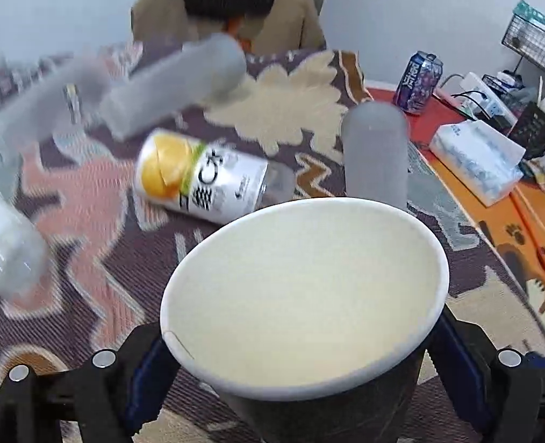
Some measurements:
The spot at [403, 22] nearer to the lens than the spot at [411, 233]?
A: No
B: Yes
A
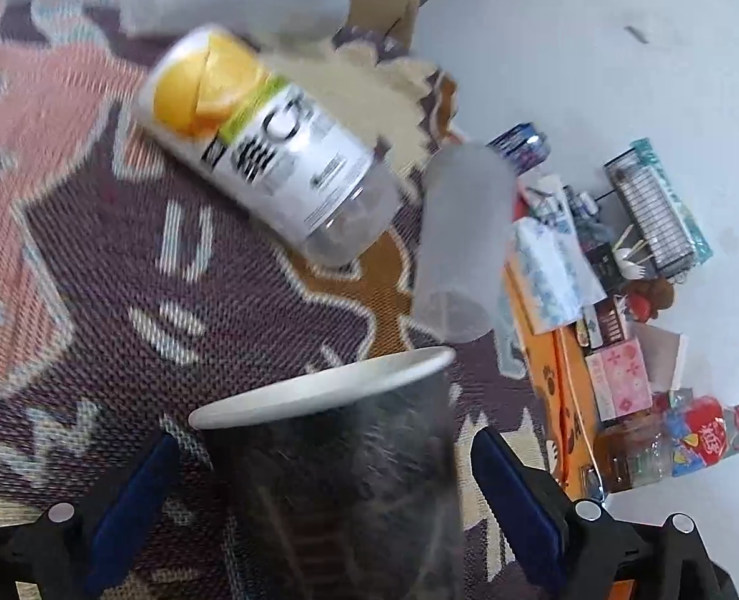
The spot at [586, 99] nearer to the lens than the spot at [603, 438]?
A: Yes
B: No
B
